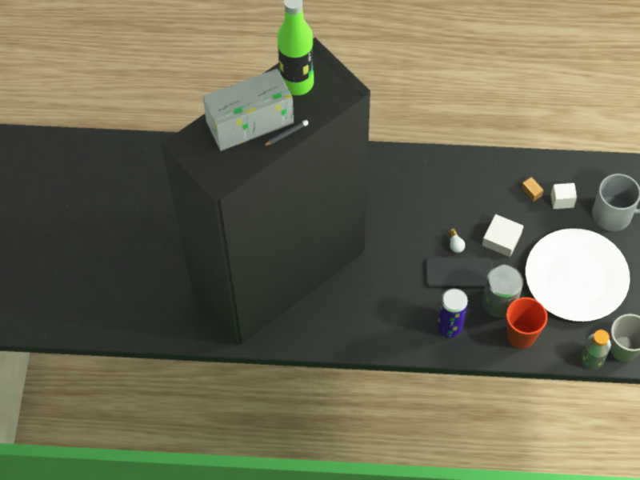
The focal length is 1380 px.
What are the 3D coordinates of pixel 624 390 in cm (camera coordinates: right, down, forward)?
(83.0, 40.9, 376.9)

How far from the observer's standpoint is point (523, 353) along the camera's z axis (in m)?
2.885

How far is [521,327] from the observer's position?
114.48 inches

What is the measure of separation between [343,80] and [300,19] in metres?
0.209

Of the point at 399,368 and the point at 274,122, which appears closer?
the point at 274,122

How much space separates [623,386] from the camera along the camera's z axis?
148.62 inches

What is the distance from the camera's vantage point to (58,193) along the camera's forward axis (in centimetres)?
307.8

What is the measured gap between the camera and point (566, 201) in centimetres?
301.6

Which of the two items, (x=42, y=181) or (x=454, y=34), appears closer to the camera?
(x=42, y=181)

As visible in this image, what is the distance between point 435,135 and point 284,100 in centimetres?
184.8

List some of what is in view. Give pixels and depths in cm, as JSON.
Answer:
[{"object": "bulb", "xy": [456, 242], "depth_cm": 297.4}]

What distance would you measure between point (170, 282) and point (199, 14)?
1624mm

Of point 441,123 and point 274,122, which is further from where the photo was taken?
point 441,123

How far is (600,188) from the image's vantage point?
2.956 meters

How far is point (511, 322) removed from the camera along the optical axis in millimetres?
2884

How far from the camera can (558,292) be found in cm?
294.5

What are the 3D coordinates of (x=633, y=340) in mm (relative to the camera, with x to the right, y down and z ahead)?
(654, 210, 2889)

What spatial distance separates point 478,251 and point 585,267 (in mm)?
232
